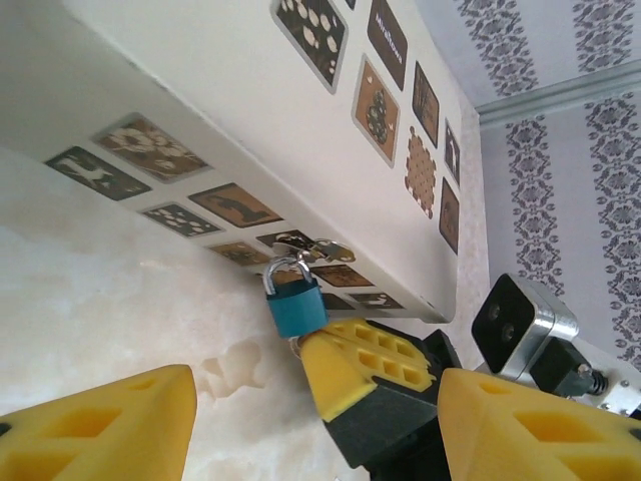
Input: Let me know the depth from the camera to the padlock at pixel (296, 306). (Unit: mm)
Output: 177
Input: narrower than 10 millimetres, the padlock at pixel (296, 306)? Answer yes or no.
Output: No
